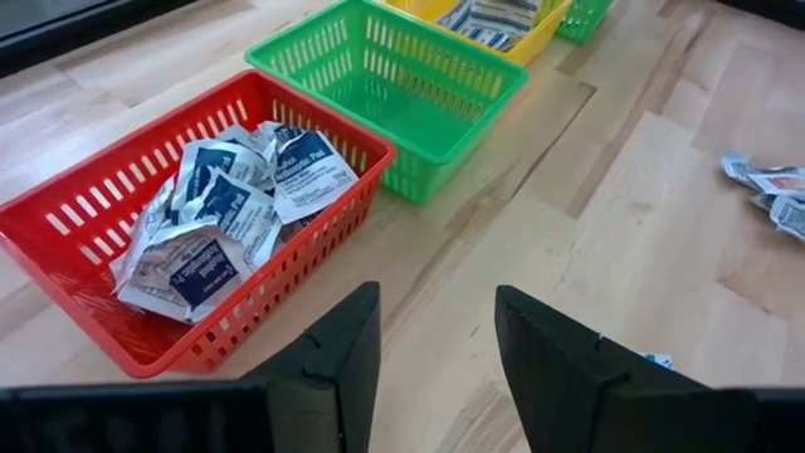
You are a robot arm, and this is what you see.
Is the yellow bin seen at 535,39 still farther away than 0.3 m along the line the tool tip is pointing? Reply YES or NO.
NO.

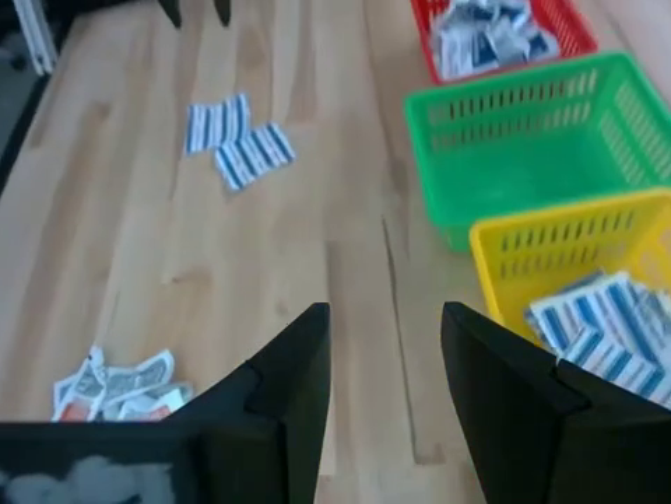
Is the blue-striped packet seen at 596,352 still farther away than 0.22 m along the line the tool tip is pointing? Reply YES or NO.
NO.

